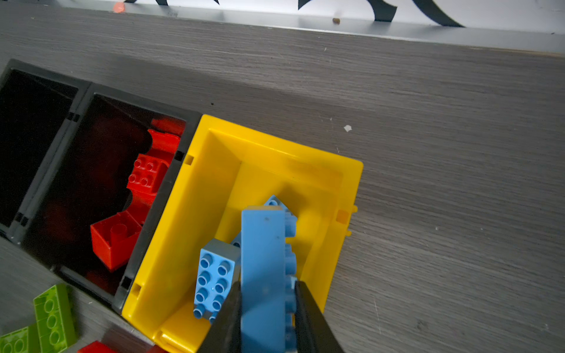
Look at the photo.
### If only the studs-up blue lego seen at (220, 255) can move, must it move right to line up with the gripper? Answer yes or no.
Yes

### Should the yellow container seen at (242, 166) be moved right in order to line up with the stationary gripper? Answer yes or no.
Yes

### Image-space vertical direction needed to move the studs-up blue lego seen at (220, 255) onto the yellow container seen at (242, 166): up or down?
Up

